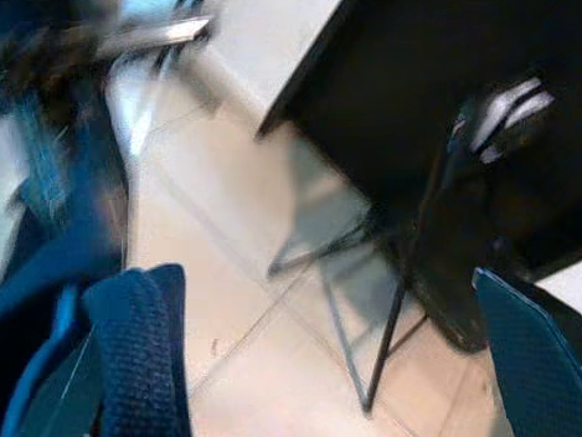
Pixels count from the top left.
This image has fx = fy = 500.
Q: Depth to the spot at (251, 344), please. No need to be exact.
A: 115 cm
Q: Which is closer to the camera if you compare the spot at (541, 422) and the spot at (212, 359)?
A: the spot at (541, 422)
Q: By what amount is the spot at (246, 277) deeper than the spot at (556, 360)? No need to be exact.
A: 114 cm
Q: Which is closest to the camera between the spot at (89, 353) and the spot at (268, 288)?
A: the spot at (89, 353)
Q: Taking depth into account, what's the distance between the spot at (556, 360) and the spot at (89, 353)? No need to be exact.
A: 7 cm
Q: Please determine how far apart the spot at (541, 422) and the spot at (212, 359) are. No need to be exact.
A: 107 cm
Q: Distance, the spot at (251, 344) to the spot at (268, 288)? No need to be exact.
A: 15 cm
